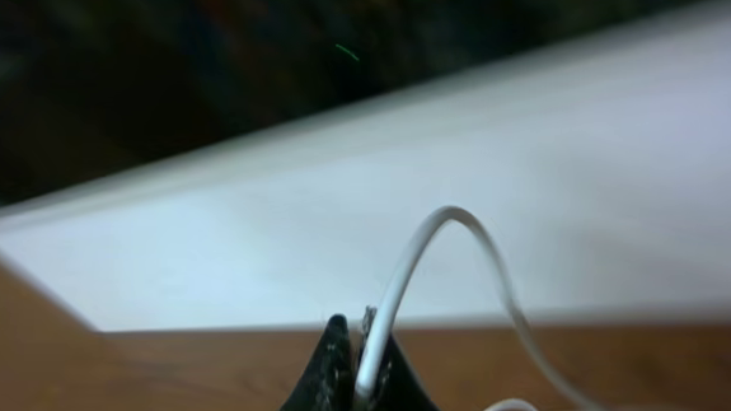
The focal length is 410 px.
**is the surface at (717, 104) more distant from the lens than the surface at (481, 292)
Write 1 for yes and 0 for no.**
0

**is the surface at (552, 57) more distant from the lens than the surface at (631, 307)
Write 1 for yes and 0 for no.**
0

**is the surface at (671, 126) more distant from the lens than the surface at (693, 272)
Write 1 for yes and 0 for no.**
0

